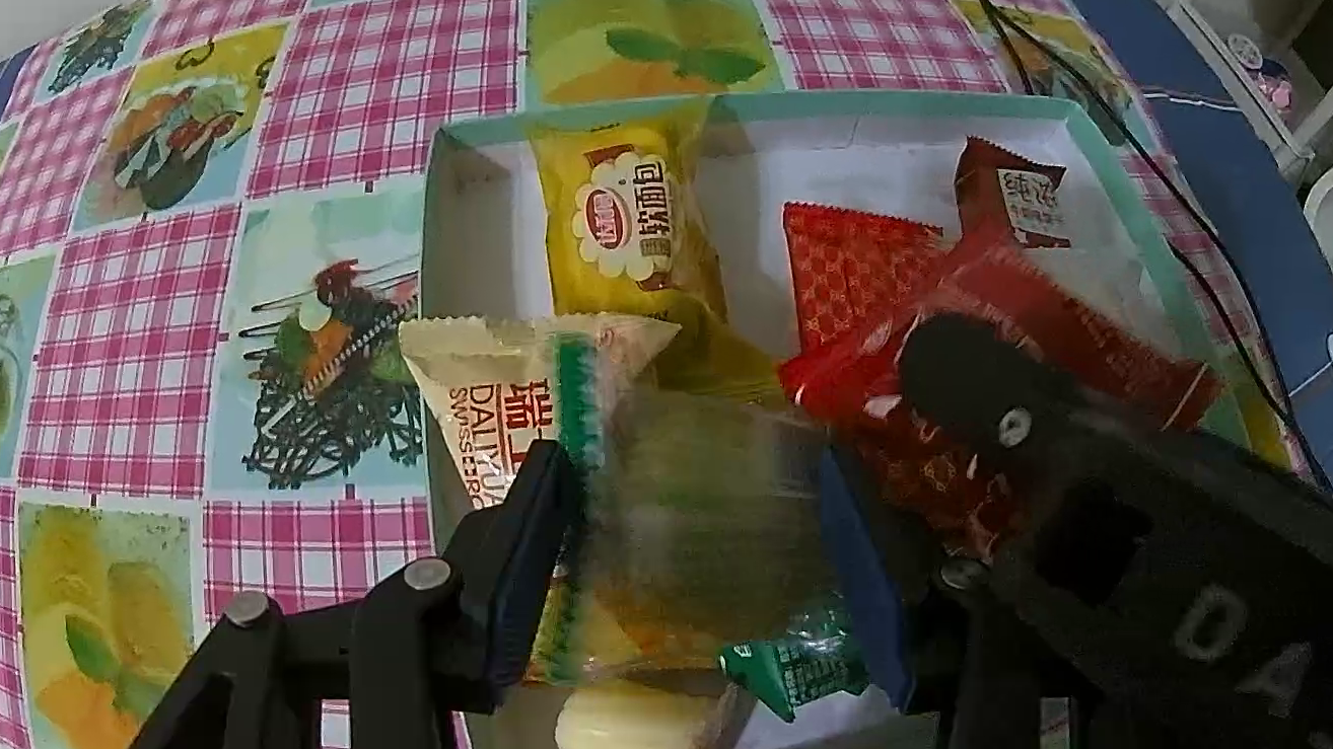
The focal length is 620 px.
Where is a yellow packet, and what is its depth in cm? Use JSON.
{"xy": [626, 243], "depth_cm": 16.4}
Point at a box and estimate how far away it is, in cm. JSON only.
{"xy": [880, 151], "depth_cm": 25.1}
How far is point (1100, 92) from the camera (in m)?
0.303
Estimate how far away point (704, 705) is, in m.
0.122
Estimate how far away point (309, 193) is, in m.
0.215
